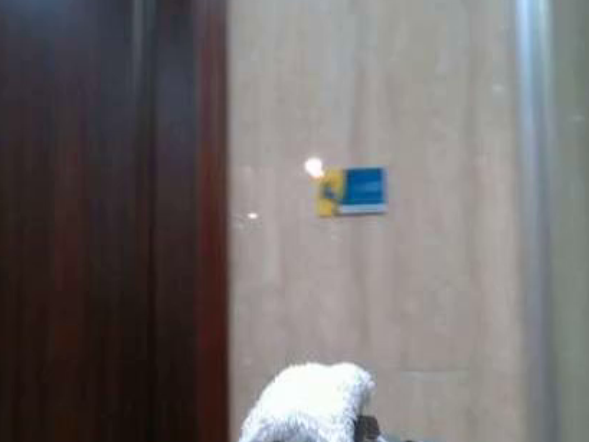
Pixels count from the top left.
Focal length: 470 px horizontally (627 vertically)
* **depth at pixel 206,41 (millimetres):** 880
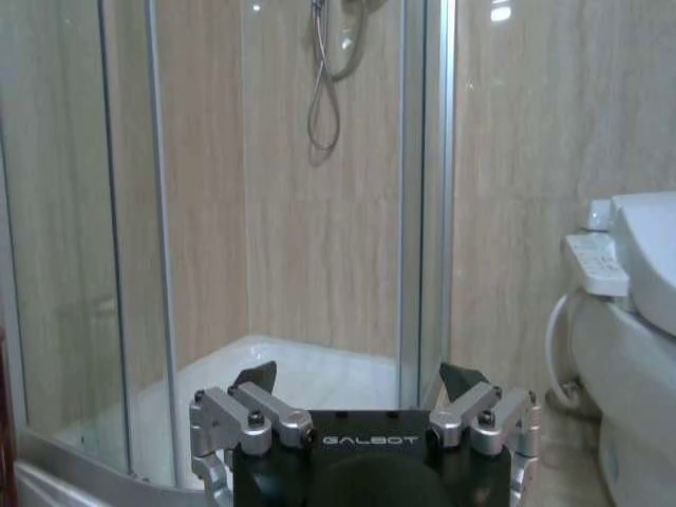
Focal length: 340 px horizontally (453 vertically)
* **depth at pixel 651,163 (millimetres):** 974
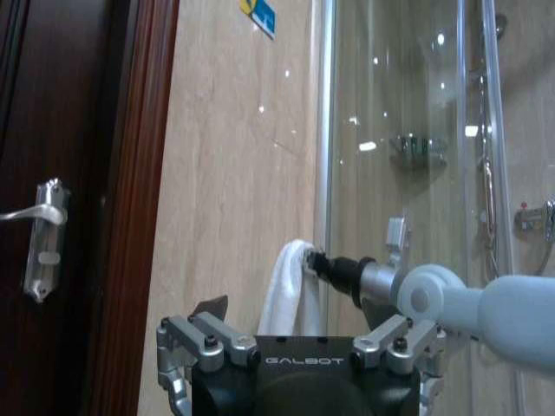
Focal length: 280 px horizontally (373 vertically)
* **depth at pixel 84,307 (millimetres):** 442
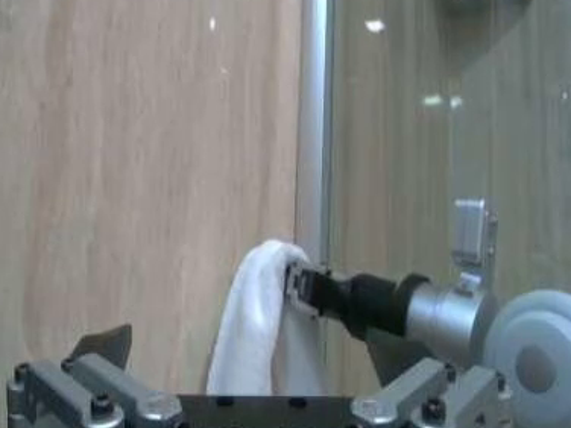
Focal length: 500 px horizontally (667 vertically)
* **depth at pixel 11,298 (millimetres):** 380
